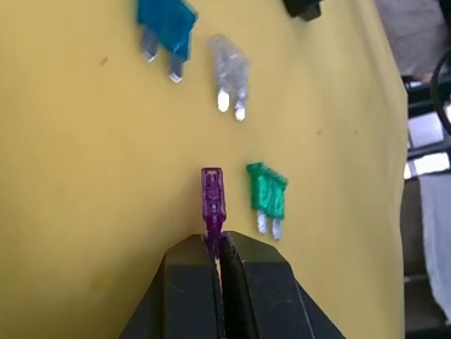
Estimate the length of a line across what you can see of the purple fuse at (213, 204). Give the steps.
Actual size ~ 2.0 cm
Opposite edges: (211, 167), (217, 258)
Apparent size = sqrt((217 - 211)**2 + (258 - 167)**2) = 91 px
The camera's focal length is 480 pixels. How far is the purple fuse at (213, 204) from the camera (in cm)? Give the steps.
Depth = focal length * actual size / apparent size = 480 * 2.0 / 91 = 10.5 cm
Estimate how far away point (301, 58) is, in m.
0.203
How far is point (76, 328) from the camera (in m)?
0.070
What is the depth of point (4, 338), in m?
0.062
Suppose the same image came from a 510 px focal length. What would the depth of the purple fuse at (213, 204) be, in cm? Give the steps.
Depth = focal length * actual size / apparent size = 510 * 2.0 / 91 = 11.2 cm
